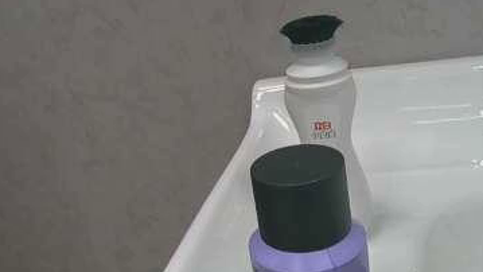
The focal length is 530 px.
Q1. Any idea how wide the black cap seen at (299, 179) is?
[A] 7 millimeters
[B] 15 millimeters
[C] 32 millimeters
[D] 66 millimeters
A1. [C]

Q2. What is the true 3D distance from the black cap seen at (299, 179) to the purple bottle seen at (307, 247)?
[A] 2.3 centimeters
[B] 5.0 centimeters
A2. [A]

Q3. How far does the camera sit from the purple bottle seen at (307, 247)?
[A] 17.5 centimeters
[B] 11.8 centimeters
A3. [A]

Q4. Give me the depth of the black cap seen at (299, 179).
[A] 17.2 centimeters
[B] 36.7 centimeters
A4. [A]

